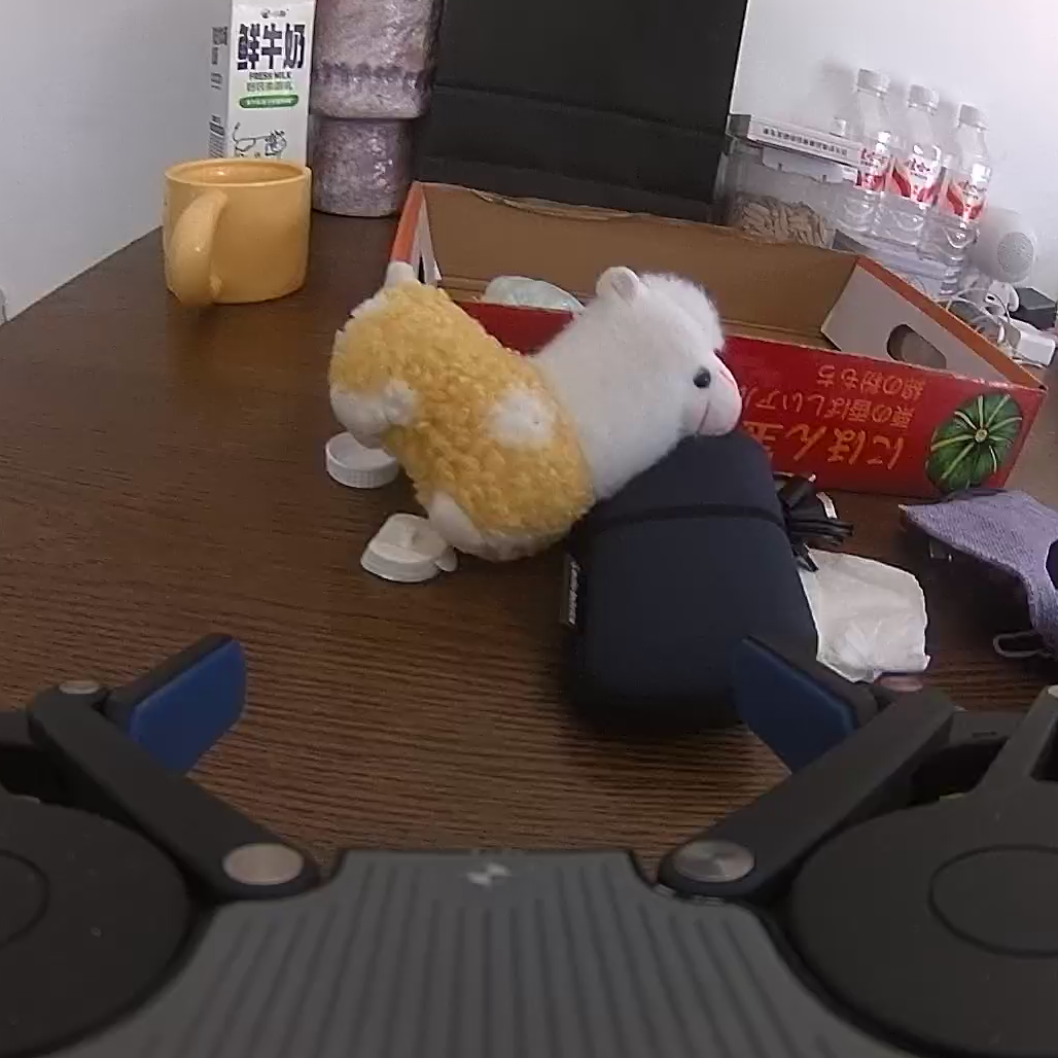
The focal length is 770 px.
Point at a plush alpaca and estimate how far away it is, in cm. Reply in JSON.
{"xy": [508, 444], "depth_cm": 23.3}
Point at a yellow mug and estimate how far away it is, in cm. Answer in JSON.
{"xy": [235, 216], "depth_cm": 41.9}
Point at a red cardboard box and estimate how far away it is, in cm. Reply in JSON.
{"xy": [869, 388], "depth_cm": 31.2}
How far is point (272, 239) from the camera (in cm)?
44.3
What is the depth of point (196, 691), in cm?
10.9
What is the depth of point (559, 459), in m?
0.236
